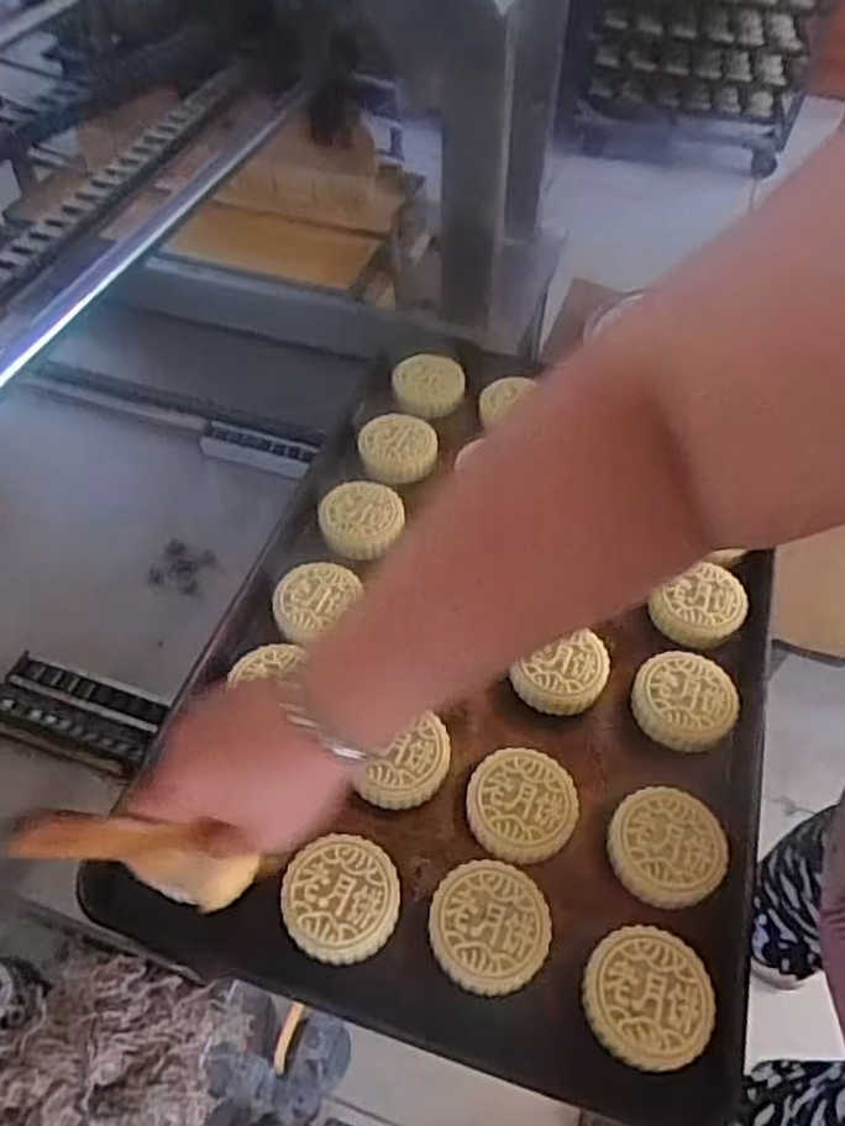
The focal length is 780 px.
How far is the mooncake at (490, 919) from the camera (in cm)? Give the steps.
Edge pixels: (488, 858), (488, 998)
Physical size ≈ 8.5 cm
Size in the image = 998 - 858 = 140 px
Distance from the camera = focal length × physical size / size in the image = 780 × 8.5 / 140 = 47.4 cm
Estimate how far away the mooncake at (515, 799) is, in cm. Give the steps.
Edge pixels: (522, 748), (522, 865)
Physical size ≈ 7.8 cm
Size in the image = 865 - 748 = 117 px
Distance from the camera = focal length × physical size / size in the image = 780 × 7.8 / 117 = 52.0 cm
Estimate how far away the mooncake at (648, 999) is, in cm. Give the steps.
Edge pixels: (650, 926), (650, 1073)
Physical size ≈ 8.5 cm
Size in the image = 1073 - 926 = 147 px
Distance from the camera = focal length × physical size / size in the image = 780 × 8.5 / 147 = 45.1 cm
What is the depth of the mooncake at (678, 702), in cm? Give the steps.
Edge pixels: (630, 702), (739, 702)
Physical size ≈ 7.9 cm
Size in the image = 739 - 630 = 109 px
Distance from the camera = focal length × physical size / size in the image = 780 × 7.9 / 109 = 56.5 cm
